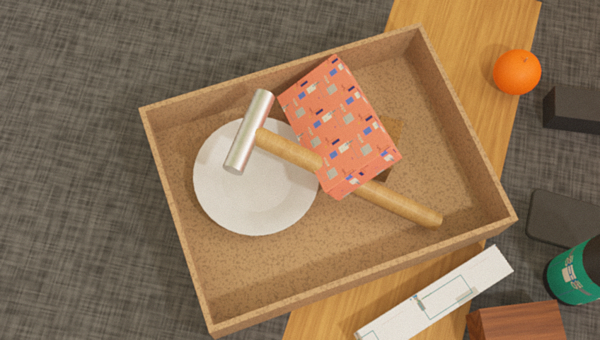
> Which is more close to camera, the spot at (x=285, y=54) or the box located at (x=439, y=298)?
The box located at (x=439, y=298)
> Where along the depth axis is the plate located at (x=260, y=188), counting from the camera?
873 millimetres
> For this image, determine the depth of the hammer located at (x=310, y=161).
809 millimetres
> Could you estimate how far the spot at (x=494, y=176) is from the camera?
820 millimetres
> Say how far the box located at (x=439, y=298) is from the hammer located at (x=310, y=161).
232 millimetres
> what depth is the spot at (x=350, y=194) at
880 millimetres
